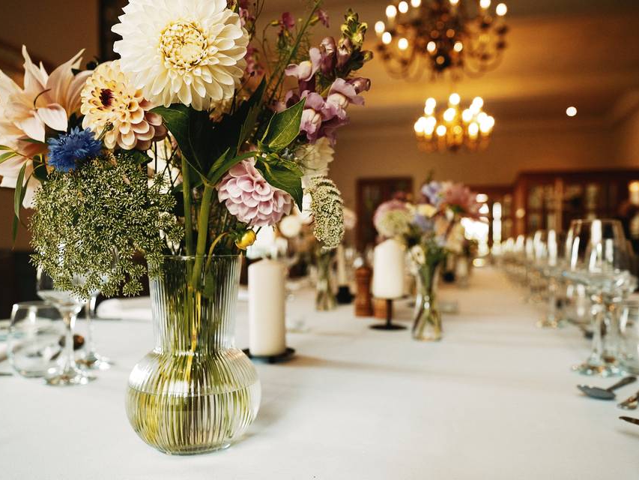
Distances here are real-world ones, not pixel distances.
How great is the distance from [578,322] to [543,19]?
3.90 m

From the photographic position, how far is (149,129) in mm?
611

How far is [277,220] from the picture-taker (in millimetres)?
652

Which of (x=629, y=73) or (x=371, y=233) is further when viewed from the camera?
(x=371, y=233)

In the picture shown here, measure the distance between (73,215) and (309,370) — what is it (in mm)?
642

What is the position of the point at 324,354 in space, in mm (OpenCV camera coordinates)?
(13, 273, 1255)

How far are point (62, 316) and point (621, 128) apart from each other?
374 inches

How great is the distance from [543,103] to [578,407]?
26.0ft

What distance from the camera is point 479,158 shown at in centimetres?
957

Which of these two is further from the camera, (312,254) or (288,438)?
(312,254)

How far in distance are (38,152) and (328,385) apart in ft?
2.04

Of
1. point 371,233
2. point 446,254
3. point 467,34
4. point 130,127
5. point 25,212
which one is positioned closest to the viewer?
point 130,127

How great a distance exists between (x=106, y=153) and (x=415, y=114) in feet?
26.8

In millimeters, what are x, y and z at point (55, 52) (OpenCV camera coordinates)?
(-2027, -1437, 4063)

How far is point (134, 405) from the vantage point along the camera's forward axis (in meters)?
0.66

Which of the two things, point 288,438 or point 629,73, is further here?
point 629,73

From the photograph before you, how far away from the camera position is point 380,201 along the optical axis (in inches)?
388

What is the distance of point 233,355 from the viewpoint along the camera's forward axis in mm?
691

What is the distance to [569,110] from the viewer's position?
7421 millimetres

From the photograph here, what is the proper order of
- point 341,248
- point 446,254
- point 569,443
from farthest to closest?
point 341,248 > point 446,254 > point 569,443

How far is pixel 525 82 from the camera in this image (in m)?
7.21

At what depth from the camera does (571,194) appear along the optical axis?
26.6 feet

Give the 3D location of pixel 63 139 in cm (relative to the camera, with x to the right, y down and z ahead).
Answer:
(-28, -11, 58)
